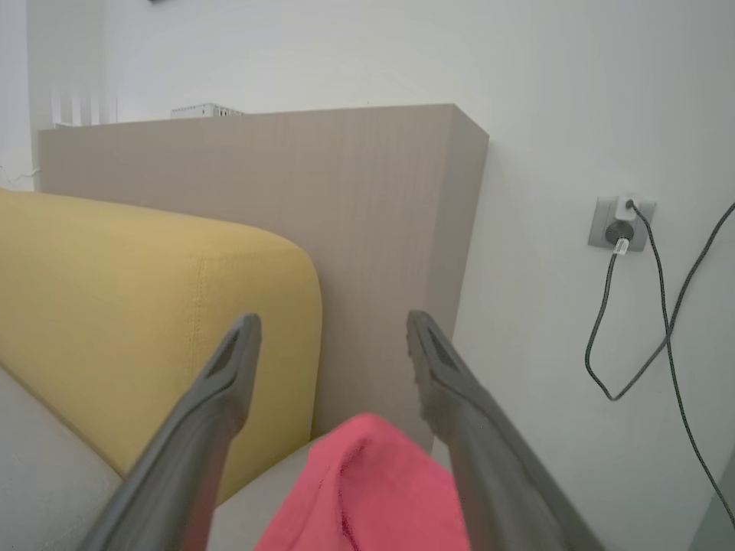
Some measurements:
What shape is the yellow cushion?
A block with rounded corners

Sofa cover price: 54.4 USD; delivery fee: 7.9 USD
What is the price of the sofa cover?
The sofa cover costs 54.4 USD.

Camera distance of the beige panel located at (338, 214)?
687 mm from the camera.

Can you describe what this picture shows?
Two dark gripper fingers and some pinkish-red cloth are in front of a sofa with a yellow cushion, with a beige panel behind it and a wall socket with cords on the right.

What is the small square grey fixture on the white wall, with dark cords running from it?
It is a wall socket with plugs in it.

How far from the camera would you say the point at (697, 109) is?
647 mm or so.

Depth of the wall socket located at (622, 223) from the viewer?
Approximately 688 mm.

